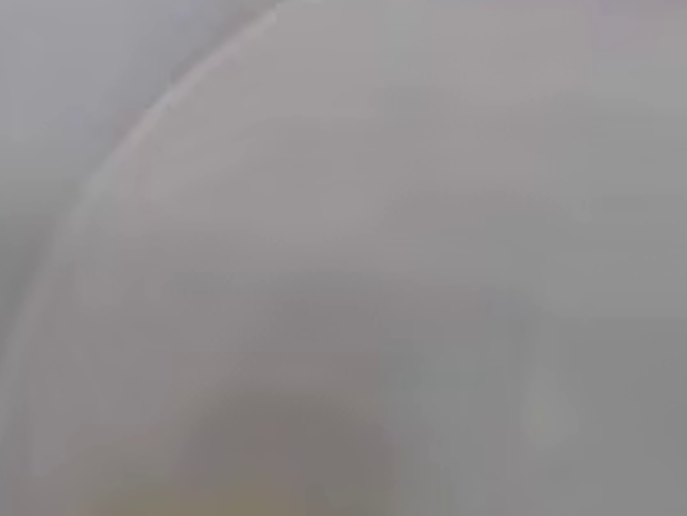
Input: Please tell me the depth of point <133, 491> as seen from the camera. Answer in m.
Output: roughly 0.278 m
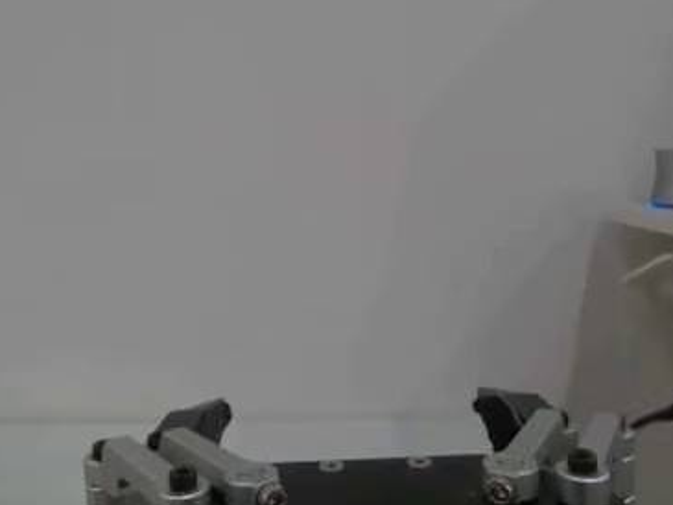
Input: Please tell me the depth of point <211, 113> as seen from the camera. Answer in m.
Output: roughly 0.567 m
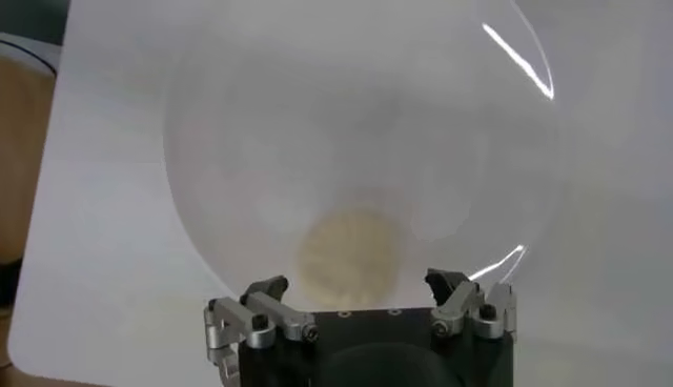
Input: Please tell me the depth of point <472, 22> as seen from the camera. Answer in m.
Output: roughly 0.283 m
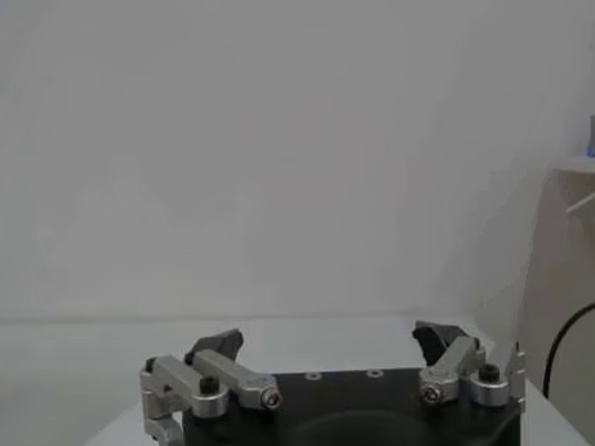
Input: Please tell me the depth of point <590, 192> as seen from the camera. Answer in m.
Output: roughly 0.521 m
